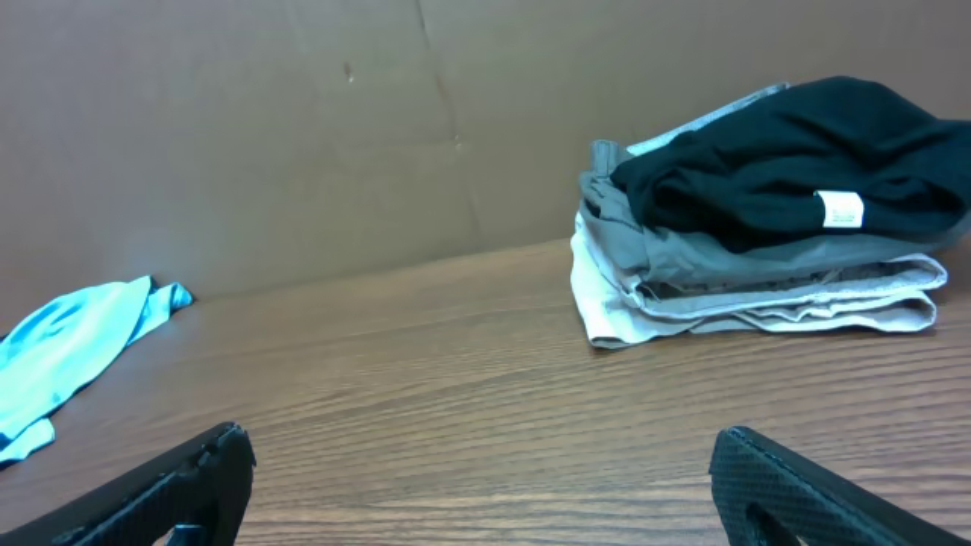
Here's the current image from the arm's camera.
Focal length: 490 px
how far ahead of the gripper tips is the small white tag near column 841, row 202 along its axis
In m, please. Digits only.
0.276
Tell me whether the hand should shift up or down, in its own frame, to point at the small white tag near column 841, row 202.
down
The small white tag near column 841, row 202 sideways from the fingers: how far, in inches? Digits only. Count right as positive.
10.3
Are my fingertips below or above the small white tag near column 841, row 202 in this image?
below
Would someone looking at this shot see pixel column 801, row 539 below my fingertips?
yes
